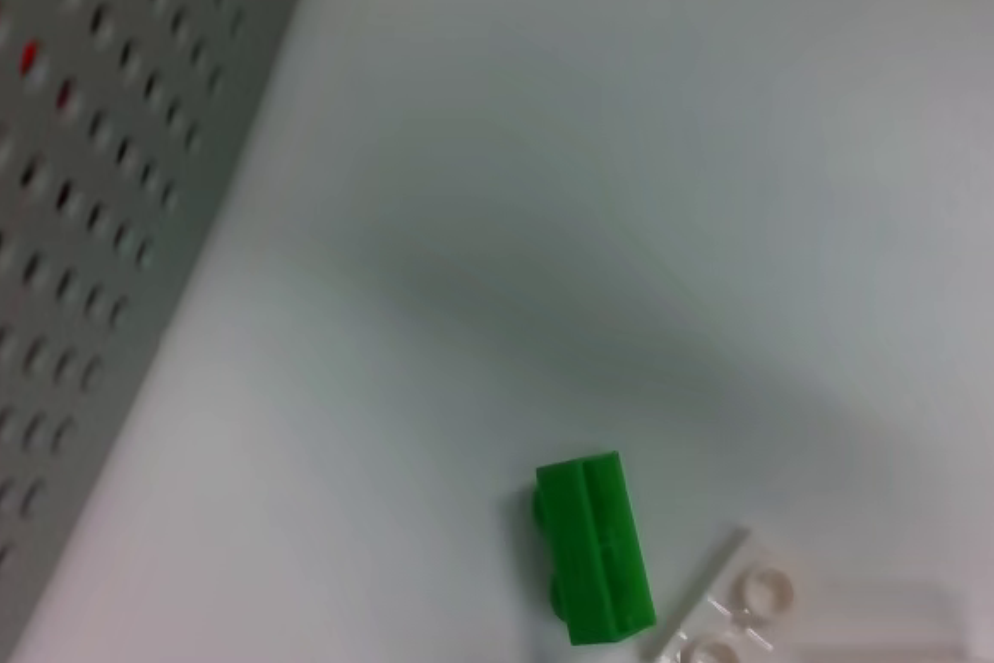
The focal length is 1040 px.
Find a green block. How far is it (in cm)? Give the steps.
Location: (600, 598)
Edge pixels: (570, 462), (610, 641)
Span in pixels = sqrt((610 - 570)^2 + (641 - 462)^2) = 183 px
Actual span ≈ 3.1 cm
Depth = focal length * actual span / span in pixels = 1040 * 3.1 / 183 = 17.6 cm
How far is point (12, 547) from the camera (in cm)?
16.0
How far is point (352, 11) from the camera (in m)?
0.21
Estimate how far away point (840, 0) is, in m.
0.21
